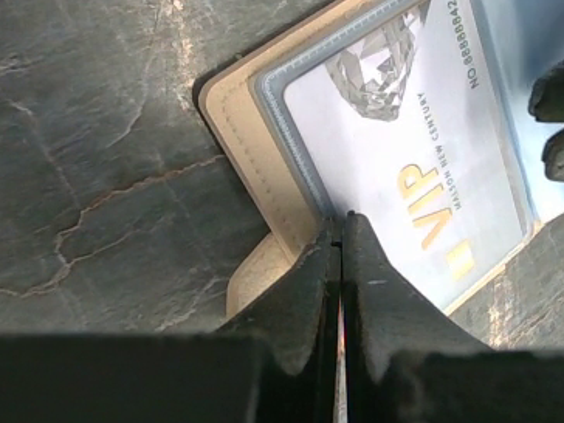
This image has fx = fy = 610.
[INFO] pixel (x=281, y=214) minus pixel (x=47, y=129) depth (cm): 3
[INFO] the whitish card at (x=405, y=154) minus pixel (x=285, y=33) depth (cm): 2
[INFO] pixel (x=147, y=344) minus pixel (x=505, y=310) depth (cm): -17
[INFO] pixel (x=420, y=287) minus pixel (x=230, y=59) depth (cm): 5
